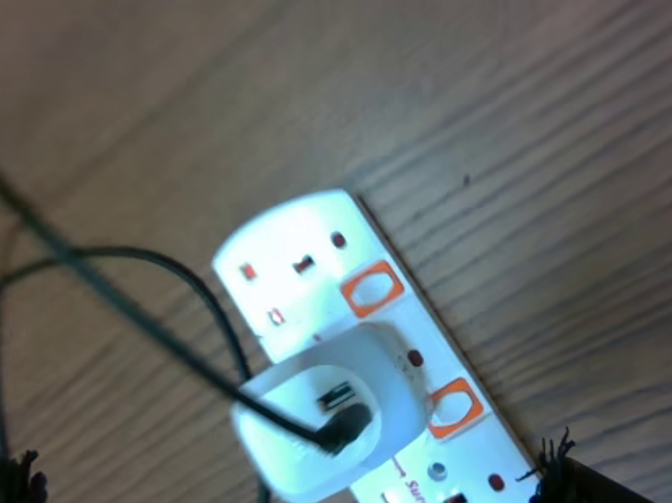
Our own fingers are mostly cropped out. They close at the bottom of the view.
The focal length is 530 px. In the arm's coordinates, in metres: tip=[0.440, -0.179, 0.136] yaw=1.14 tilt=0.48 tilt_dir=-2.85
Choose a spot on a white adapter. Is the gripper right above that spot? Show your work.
White adapter: pixel (343, 374)
Going straight down, the gripper lands at: (370, 376)
Gap right in the image ≈ -0.009 m
Gap up in the image ≈ -0.001 m
Image right, in the arm's axes = (cos(yaw), sin(yaw)) = (cos(1.14), sin(1.14)) = (0.418, 0.909)
Image up, in the arm's axes = (-sin(yaw), cos(yaw)) = (-0.909, 0.418)
Move = gap right * image right + gap up * image up = -0.009 * (0.418, 0.909) + (-0.001) * (-0.909, 0.418) = (-0.003, -0.009) m
New position = tip + move = (0.440, -0.179) + (-0.003, -0.009) = (0.437, -0.188) m
Length of the move = sqrt((-0.003)^2 + (-0.009)^2) = 0.009 m
Lined up (within 0.02 m)? 0.009 < 0.02, so yes
